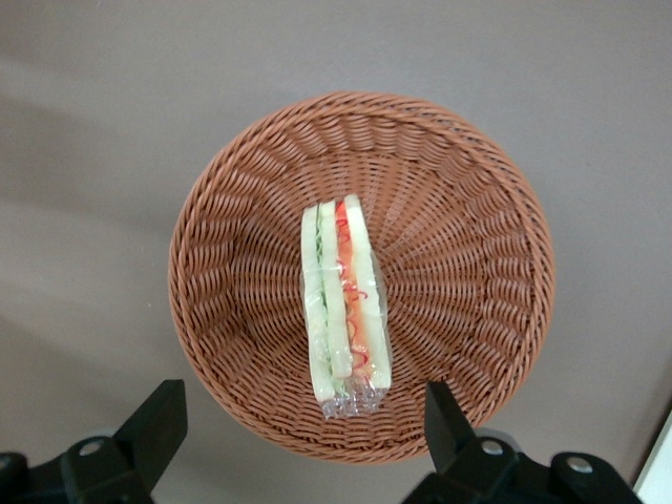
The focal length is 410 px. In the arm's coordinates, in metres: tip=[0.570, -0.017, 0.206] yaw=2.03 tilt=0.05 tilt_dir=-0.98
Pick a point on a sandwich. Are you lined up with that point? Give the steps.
Sandwich: pixel (344, 305)
Spot straight below the gripper: (326, 312)
Offset right in the image ≈ 0.011 m
Offset up in the image ≈ 0.005 m
Image right, in the arm's axes = (cos(yaw), sin(yaw)) = (cos(2.03), sin(2.03)) = (-0.443, 0.896)
Image up, in the arm's axes = (-sin(yaw), cos(yaw)) = (-0.896, -0.443)
Move = offset right × image right + offset up × image up = 0.011 × (-0.443, 0.896) + 0.005 × (-0.896, -0.443) = (-0.009, 0.008) m
Target = tip + move = (0.570, -0.017) + (-0.009, 0.008) = (0.561, -0.009) m
Distance to move = √((-0.009)² + 0.008²) = 0.012 m
Lined up (within 0.02 m)? 0.012 < 0.02, so yes
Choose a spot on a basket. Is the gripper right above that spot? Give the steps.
Basket: pixel (242, 210)
Spot straight below the gripper: (326, 312)
Offset right in the image ≈ -0.076 m
Offset up in the image ≈ 0.061 m
Image right, in the arm's axes = (cos(yaw), sin(yaw)) = (cos(2.03), sin(2.03)) = (-0.443, 0.896)
Image up, in the arm's axes = (-sin(yaw), cos(yaw)) = (-0.896, -0.443)
Move = offset right × image right + offset up × image up = -0.076 × (-0.443, 0.896) + 0.061 × (-0.896, -0.443) = (-0.021, -0.095) m
Target = tip + move = (0.570, -0.017) + (-0.021, -0.095) = (0.549, -0.112) m
Distance to move = √((-0.021)² + (-0.095)²) = 0.097 m
Lined up (within 0.02 m)? 0.097 ≥ 0.02, so no
